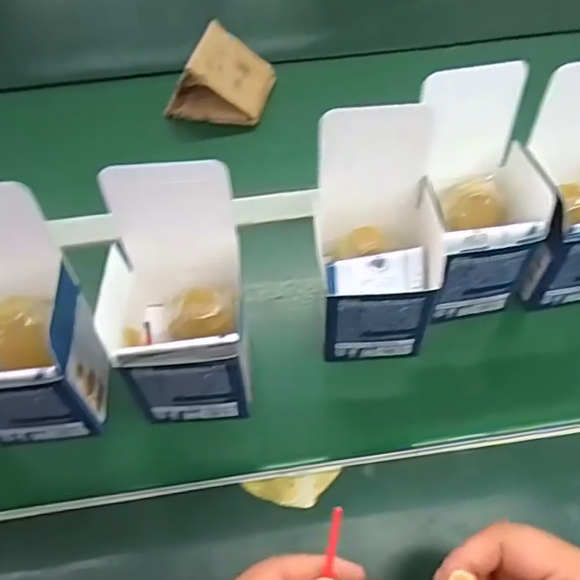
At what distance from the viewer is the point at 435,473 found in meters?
0.380

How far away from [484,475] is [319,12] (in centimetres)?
79.1

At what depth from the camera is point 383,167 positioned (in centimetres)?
39.3

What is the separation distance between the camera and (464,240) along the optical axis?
39.3cm

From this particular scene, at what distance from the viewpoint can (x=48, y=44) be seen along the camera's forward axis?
2.400ft

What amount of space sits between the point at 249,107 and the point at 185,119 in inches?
3.27

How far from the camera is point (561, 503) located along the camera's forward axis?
36.6 centimetres

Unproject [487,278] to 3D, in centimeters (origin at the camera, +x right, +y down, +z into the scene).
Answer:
(15.8, -1.0, 42.7)

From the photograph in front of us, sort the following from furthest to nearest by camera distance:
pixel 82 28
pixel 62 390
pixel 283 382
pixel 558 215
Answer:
pixel 82 28, pixel 283 382, pixel 558 215, pixel 62 390

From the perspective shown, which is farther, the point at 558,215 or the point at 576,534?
the point at 558,215

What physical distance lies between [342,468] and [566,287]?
0.248 meters

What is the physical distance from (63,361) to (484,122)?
0.346 meters

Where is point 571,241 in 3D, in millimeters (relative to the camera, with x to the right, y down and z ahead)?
(213, -37, 403)

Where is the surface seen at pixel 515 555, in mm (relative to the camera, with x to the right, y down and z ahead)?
(110, 130, 261)

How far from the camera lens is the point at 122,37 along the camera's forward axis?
2.554 ft

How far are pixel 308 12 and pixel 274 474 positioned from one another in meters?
0.791

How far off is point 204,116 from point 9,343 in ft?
1.261

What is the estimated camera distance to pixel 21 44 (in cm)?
71.4

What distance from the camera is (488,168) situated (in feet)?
1.425

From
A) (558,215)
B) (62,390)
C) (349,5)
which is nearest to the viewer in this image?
(62,390)

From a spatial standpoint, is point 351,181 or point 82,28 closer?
point 351,181

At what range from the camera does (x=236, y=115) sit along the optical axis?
25.09 inches
